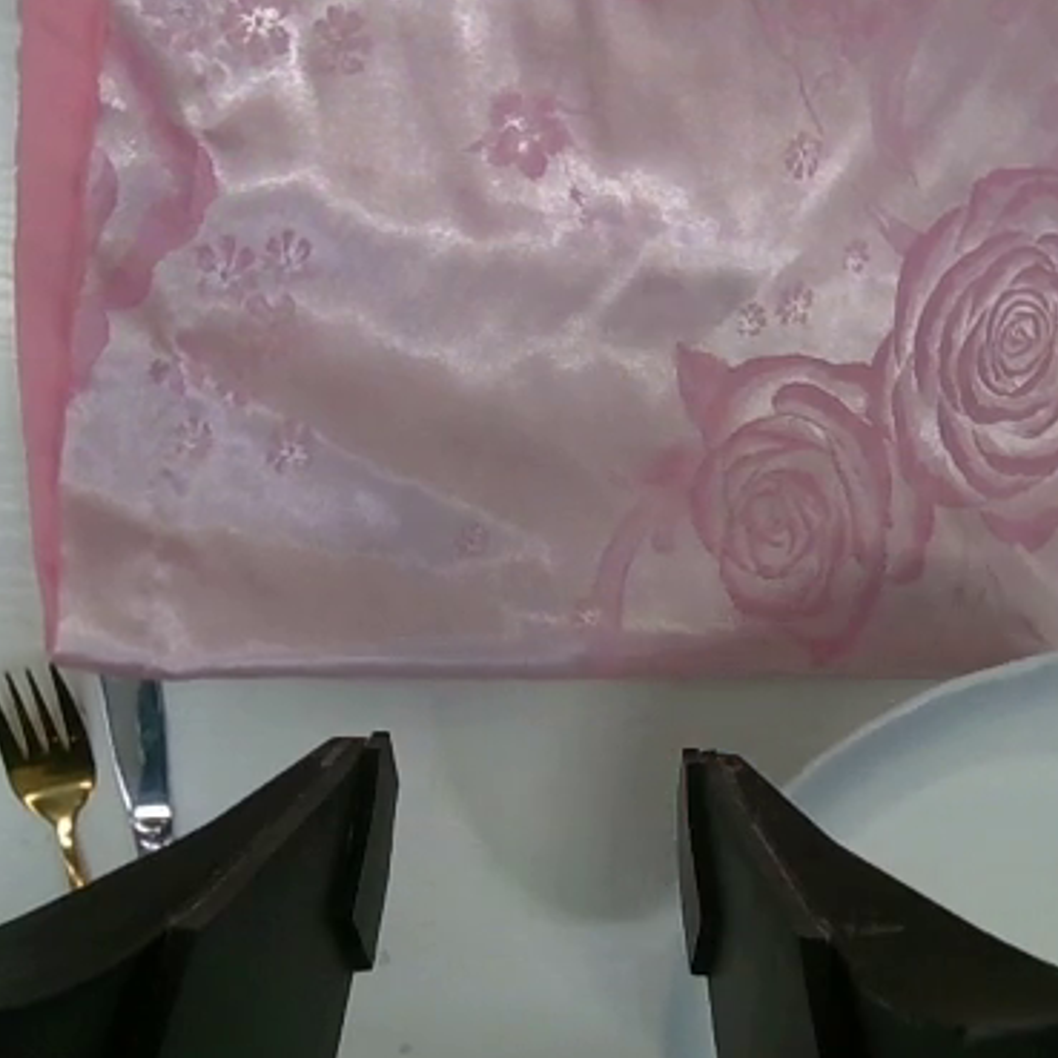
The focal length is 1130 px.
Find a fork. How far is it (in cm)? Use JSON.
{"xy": [47, 764], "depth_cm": 32.7}
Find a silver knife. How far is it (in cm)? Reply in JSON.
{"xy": [130, 703], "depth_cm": 33.4}
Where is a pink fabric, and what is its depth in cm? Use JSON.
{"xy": [615, 311], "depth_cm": 35.2}
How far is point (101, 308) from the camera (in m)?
0.296
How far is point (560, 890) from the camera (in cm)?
40.9
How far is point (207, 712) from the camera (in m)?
0.344
